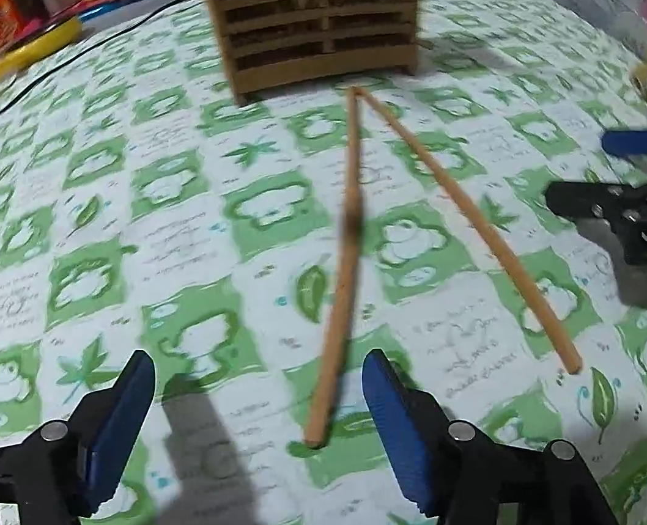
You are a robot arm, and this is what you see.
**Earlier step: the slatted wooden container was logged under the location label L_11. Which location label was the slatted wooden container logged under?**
Location label L_11

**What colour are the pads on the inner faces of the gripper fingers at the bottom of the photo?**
The pads are dark blue.

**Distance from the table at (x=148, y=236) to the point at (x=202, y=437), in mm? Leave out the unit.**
97

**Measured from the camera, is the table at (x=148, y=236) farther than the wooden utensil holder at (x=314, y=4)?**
no

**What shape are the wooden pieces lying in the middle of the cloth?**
Long and thin

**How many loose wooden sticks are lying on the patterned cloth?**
There are two loose wooden sticks.

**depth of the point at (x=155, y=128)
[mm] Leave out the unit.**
219

